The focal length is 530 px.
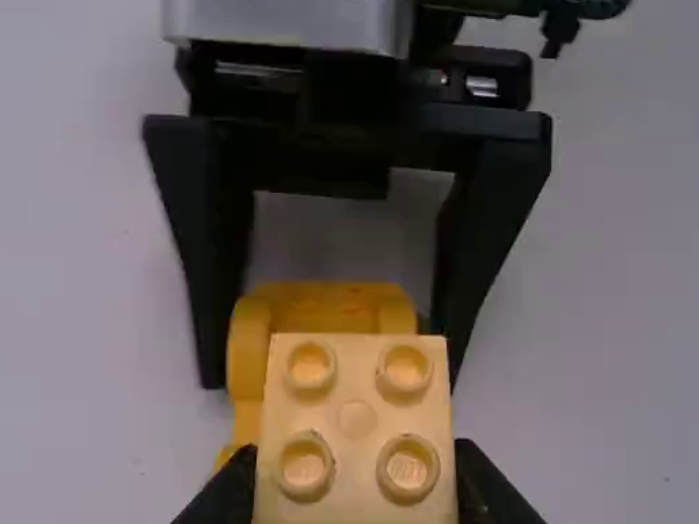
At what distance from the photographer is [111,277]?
200 mm

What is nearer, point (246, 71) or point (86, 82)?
point (246, 71)

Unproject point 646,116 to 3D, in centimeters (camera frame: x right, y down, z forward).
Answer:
(14.2, -6.9, 25.1)

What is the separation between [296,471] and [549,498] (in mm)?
110

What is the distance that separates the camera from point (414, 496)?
0.077 meters

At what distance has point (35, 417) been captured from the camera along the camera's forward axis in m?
0.171

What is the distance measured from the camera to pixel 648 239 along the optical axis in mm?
211

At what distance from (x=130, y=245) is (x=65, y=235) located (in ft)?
0.090

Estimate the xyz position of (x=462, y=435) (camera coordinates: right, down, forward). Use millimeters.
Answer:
(36, 56, 168)

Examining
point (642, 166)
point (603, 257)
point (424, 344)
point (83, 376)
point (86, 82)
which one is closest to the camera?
point (424, 344)

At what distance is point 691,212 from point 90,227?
0.247 metres

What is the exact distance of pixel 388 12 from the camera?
0.096 meters

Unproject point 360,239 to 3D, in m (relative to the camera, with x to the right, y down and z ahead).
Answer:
(0.004, -0.009, 0.211)

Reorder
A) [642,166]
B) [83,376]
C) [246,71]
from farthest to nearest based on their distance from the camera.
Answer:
1. [642,166]
2. [83,376]
3. [246,71]

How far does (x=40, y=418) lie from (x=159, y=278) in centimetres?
6.1

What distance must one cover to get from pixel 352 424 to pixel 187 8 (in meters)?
0.081

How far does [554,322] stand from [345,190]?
89mm

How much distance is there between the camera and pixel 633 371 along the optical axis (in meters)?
0.181

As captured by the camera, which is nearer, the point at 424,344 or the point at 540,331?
the point at 424,344

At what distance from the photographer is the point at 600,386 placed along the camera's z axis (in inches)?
7.00

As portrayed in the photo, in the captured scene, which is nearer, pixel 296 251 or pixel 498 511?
pixel 498 511

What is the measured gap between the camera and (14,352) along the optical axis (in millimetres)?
183

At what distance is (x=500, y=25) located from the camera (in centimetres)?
28.7
